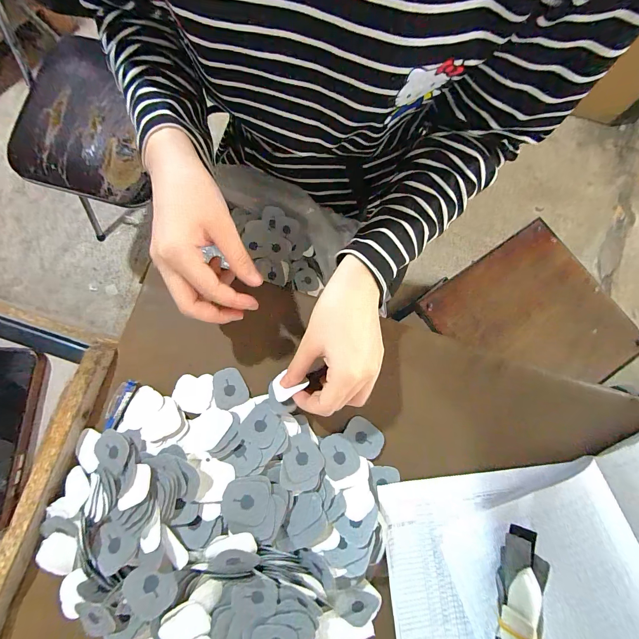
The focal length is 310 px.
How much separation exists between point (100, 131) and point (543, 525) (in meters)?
1.040

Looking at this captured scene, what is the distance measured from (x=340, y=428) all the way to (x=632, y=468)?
27.3 centimetres

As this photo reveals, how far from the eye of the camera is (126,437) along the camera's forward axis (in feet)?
0.933

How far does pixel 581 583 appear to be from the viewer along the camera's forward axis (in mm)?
273

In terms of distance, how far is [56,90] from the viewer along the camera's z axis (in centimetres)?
72.4

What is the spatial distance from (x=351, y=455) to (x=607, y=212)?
4.254 ft

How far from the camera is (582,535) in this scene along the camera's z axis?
27.6 cm

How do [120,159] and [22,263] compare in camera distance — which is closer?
[120,159]

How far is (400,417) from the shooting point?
312 mm

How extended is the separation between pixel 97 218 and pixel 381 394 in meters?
1.216

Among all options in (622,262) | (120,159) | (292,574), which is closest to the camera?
(292,574)

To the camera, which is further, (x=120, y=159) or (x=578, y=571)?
(x=120, y=159)

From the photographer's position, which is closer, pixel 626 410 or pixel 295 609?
pixel 295 609

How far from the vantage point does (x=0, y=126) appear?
1.165 metres

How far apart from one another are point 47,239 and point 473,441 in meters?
1.454

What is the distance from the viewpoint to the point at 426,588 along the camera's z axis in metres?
0.284

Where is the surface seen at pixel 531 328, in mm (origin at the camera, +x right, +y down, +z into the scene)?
(371, 16, 541)

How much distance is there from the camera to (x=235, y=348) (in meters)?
0.316

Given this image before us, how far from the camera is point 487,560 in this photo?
27.9 cm

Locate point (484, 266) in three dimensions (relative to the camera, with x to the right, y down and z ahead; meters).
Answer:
(0.304, -0.099, 0.568)

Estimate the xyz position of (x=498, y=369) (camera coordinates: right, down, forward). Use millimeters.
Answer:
(183, 51, 316)

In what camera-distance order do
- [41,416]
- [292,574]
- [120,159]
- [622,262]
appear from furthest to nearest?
1. [622,262]
2. [120,159]
3. [41,416]
4. [292,574]

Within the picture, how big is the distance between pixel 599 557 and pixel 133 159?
99.2 cm
